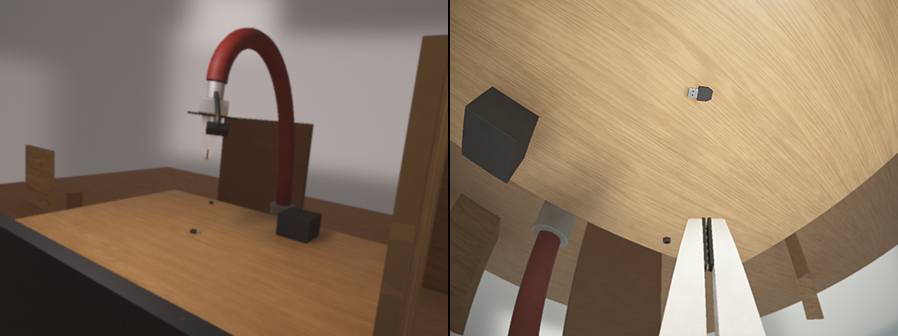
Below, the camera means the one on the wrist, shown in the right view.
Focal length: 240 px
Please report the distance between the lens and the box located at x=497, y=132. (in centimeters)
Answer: 24.3 cm.
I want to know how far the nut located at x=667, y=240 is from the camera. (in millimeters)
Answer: 480 mm from the camera.
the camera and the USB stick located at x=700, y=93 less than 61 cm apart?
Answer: Yes.
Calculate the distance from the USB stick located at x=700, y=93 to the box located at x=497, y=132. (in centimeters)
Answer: I'd say 26.6 cm.
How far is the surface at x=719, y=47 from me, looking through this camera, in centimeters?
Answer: About 24.9 cm from the camera.
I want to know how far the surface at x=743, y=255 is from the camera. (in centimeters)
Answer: Around 55.0 cm.
